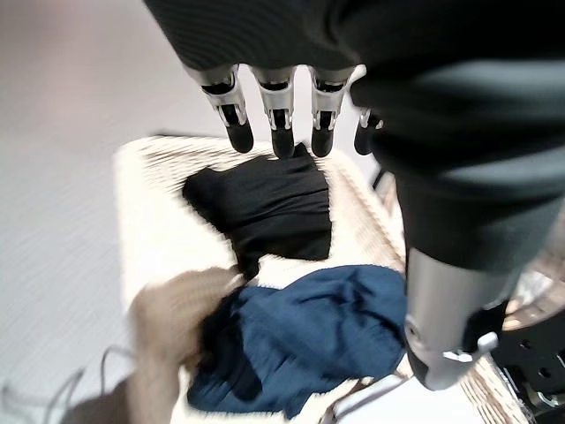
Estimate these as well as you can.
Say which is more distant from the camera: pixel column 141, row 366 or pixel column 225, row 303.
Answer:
pixel column 225, row 303
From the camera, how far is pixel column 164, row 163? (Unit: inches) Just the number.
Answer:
14.4
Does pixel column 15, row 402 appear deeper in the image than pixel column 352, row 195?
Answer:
Nope
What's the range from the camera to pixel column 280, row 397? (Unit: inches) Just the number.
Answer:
9.8
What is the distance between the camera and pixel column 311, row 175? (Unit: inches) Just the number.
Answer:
16.5
